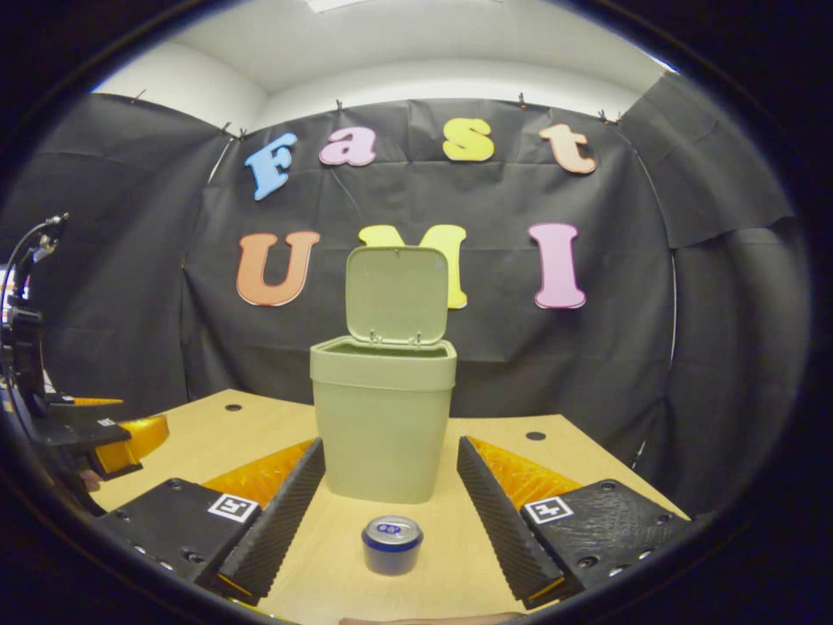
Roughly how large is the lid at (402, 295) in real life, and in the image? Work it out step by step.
True size ≈ 19.5 cm
Edges: (346, 295), (447, 295)
Apparent size = 447 − 346 = 101 px
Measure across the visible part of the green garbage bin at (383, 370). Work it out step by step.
True size ≈ 19.2 cm
Edges: (311, 375), (454, 375)
Apparent size = 454 − 311 = 143 px
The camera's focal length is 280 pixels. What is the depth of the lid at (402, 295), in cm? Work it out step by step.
Distance from the camera = focal length × true size / apparent size = 280 × 19.5 / 101 = 54.1 cm
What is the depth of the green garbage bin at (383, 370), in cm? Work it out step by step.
Distance from the camera = focal length × true size / apparent size = 280 × 19.2 / 143 = 37.6 cm
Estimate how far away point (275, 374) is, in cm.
88.0
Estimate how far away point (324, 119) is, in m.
0.928
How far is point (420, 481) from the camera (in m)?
0.367
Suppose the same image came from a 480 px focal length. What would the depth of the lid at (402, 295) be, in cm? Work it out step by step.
Distance from the camera = focal length × true size / apparent size = 480 × 19.5 / 101 = 92.7 cm
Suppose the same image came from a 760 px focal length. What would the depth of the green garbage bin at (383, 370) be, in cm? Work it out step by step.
Distance from the camera = focal length × true size / apparent size = 760 × 19.2 / 143 = 102.0 cm
